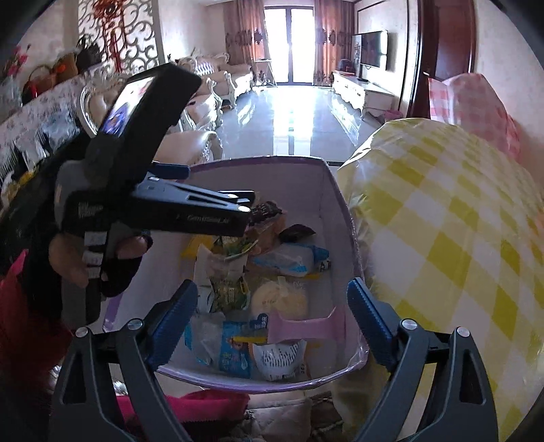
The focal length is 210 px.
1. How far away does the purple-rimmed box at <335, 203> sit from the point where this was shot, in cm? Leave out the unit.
27.6
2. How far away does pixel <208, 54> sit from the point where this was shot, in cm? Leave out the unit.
332.6
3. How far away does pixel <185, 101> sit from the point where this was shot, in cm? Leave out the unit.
10.3
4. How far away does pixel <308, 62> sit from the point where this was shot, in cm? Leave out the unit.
378.0
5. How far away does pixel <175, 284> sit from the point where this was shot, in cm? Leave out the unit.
29.5
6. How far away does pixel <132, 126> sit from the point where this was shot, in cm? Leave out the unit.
8.4
